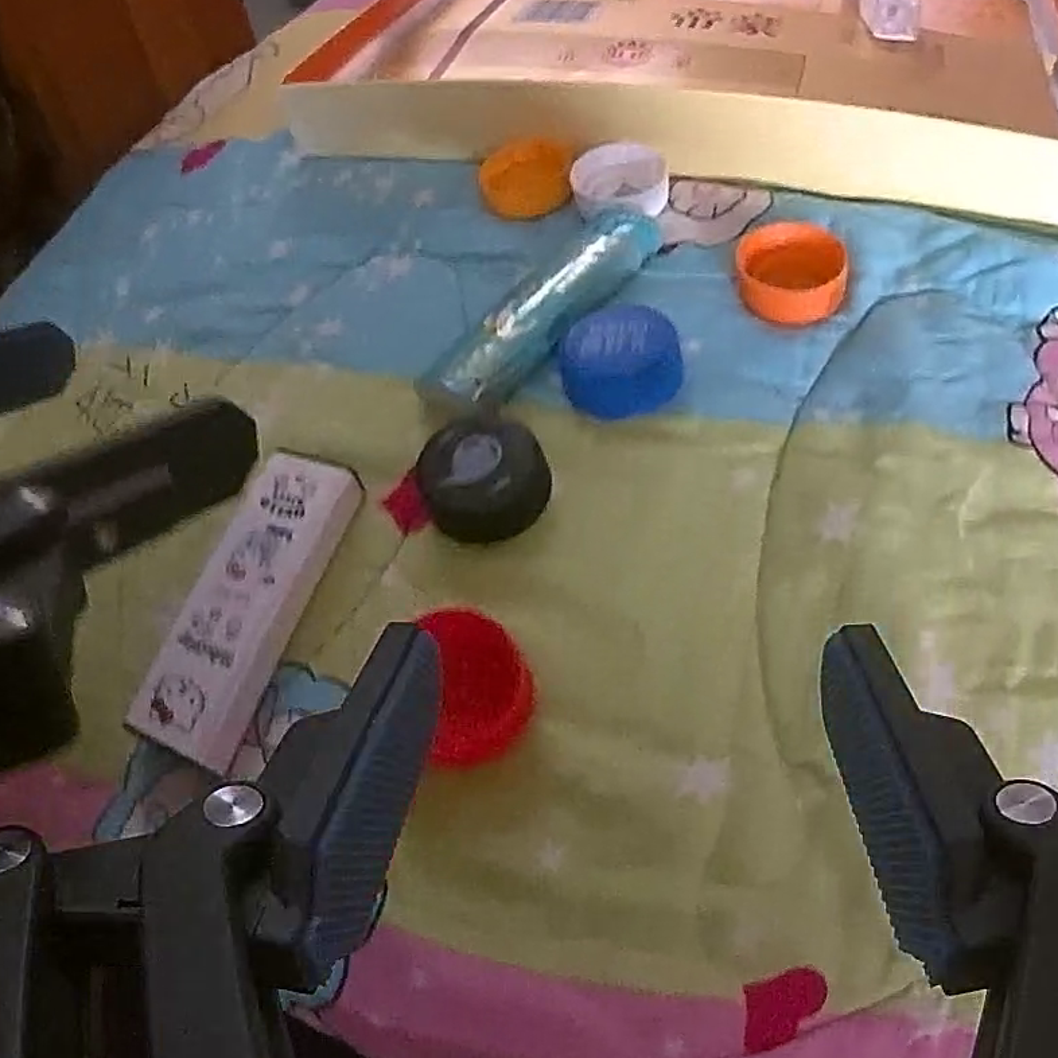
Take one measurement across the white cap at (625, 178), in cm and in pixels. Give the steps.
Physical span ~ 3.1 cm
Edges: (570, 178), (668, 178)
Span in pixels = 668 - 570 = 98 px
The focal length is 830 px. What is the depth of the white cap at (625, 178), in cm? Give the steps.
Depth = focal length * physical span / span in pixels = 830 * 3.1 / 98 = 26.3 cm
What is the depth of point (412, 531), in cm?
18.6
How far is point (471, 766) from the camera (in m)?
0.148
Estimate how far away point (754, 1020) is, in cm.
11.4
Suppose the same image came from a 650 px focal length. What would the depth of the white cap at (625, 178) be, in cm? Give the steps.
Depth = focal length * physical span / span in pixels = 650 * 3.1 / 98 = 20.6 cm
